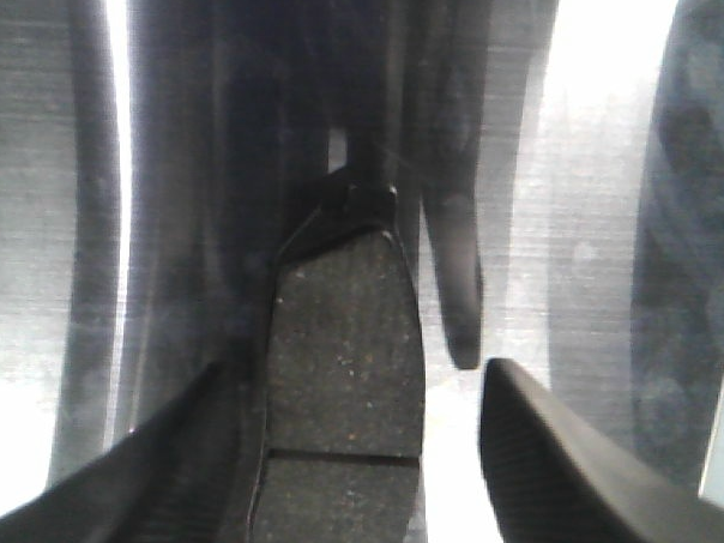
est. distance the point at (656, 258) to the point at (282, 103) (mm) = 91
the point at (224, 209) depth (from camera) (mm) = 131
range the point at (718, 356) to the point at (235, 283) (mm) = 116
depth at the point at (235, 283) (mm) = 135
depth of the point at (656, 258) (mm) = 137
